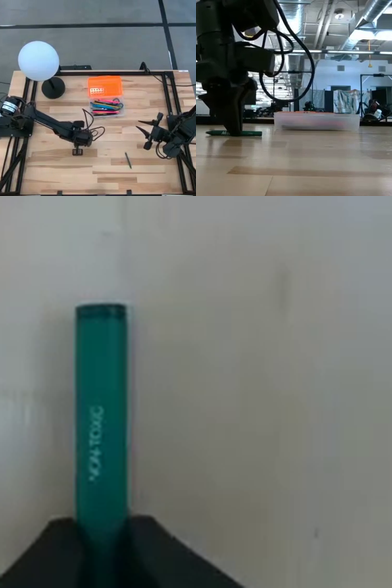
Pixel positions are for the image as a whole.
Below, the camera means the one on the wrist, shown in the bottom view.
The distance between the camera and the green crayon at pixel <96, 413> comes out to 9.1 centimeters.
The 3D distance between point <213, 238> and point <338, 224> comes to 1.6 centimeters.
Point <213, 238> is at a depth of 9.1 centimeters.
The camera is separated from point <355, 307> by 9.4 centimeters.
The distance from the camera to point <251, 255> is 9.2 centimeters.
